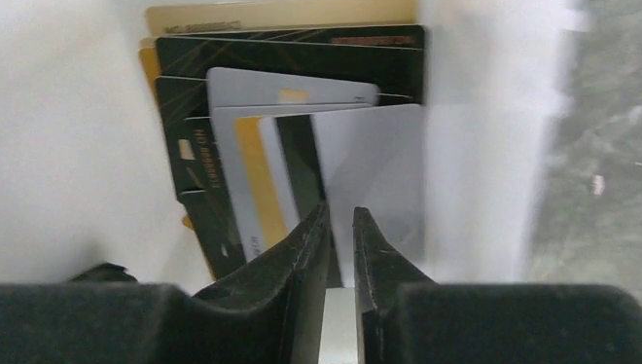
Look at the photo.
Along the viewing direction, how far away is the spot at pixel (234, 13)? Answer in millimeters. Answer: 138 mm
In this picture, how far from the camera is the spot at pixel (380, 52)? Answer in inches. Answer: 5.2 in
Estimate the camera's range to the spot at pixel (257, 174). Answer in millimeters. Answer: 152 mm
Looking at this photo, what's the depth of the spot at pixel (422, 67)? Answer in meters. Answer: 0.133 m
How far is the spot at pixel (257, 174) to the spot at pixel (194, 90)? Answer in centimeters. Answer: 3.5 cm
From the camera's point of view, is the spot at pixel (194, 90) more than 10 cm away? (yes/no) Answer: yes
